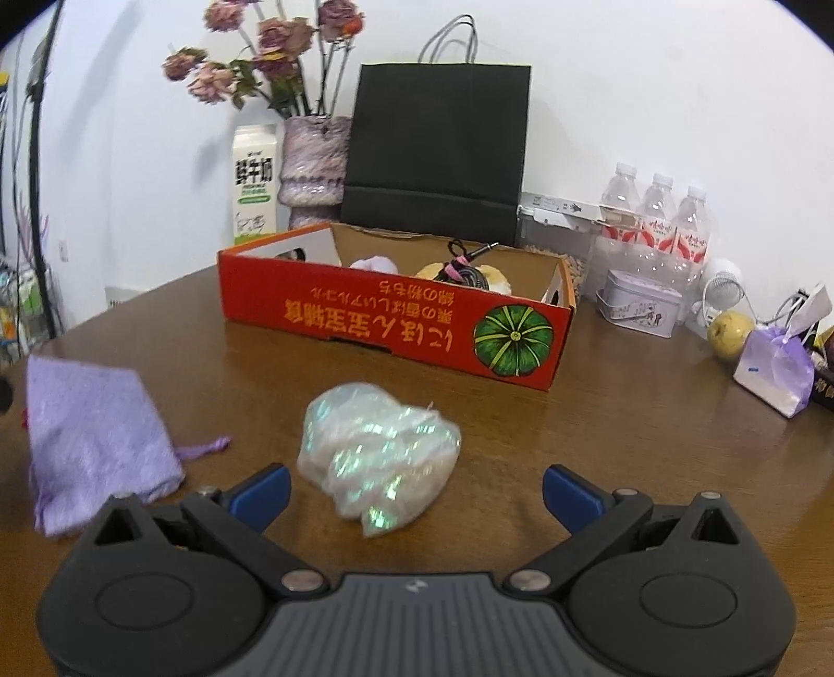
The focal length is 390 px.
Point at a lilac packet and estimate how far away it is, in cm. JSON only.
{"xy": [99, 440], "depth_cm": 16.6}
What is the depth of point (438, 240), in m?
0.481
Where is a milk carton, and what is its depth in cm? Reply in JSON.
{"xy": [256, 144], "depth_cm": 47.4}
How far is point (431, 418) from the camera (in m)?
0.161
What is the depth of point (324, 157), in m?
0.495
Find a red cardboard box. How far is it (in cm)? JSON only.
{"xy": [287, 280], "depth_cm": 31.4}
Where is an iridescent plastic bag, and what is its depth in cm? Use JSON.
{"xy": [383, 456], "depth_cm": 13.5}
